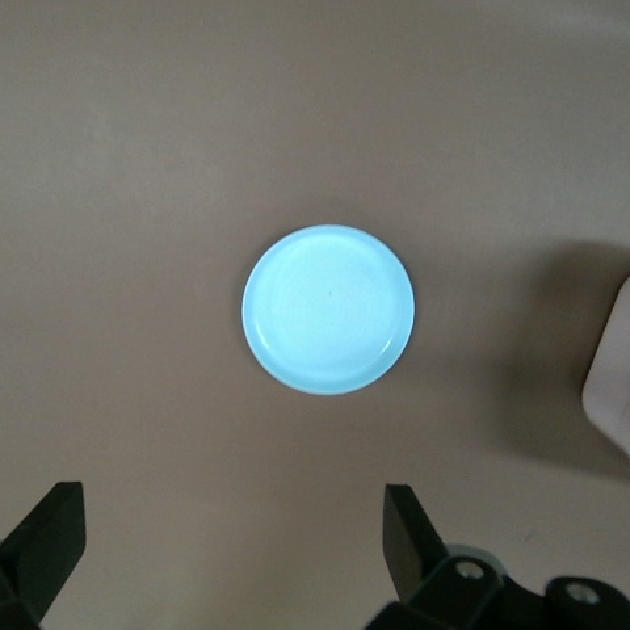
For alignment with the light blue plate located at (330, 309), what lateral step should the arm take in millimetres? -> right 82
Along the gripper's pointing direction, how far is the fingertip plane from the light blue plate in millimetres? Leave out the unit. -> 409
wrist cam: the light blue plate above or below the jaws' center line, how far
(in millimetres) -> up 39
